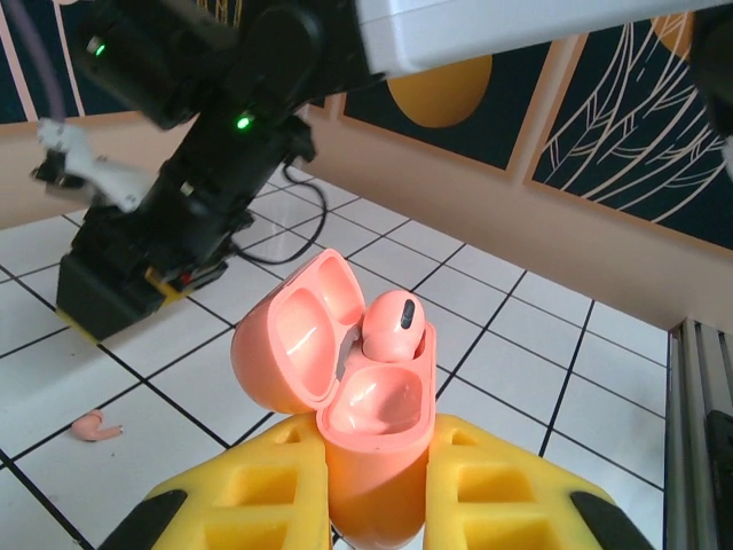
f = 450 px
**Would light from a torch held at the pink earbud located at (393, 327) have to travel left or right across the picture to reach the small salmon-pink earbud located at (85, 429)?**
Left

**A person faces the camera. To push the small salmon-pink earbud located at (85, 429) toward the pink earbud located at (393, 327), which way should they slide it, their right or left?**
Left

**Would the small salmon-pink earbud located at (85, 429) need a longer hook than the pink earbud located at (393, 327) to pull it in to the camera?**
Yes

